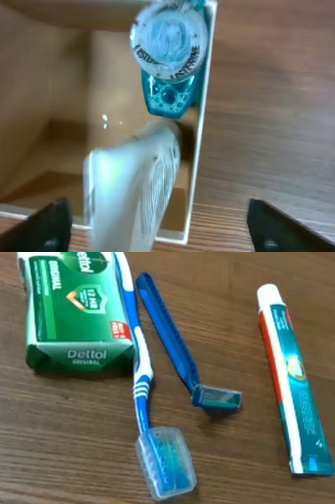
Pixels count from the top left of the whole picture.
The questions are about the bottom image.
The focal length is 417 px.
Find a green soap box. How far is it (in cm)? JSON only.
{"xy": [69, 303], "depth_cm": 22.2}
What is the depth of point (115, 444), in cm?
22.0
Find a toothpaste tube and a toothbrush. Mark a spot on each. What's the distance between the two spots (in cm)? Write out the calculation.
Toothpaste tube: at (296, 379), depth ≈ 26.8 cm
Toothbrush: at (144, 372), depth ≈ 23.5 cm
Difference in the image plane ≈ 9.2 cm
Depth difference = 26.8 - 23.5 = 3.3 cm
Straight-line distance = √(difference in the image plane² + depth difference²) = √(9.2² + 3.3²) = 9.8 cm
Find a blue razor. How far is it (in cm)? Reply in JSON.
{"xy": [180, 348], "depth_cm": 26.1}
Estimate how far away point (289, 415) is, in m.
0.257
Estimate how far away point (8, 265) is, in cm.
25.9
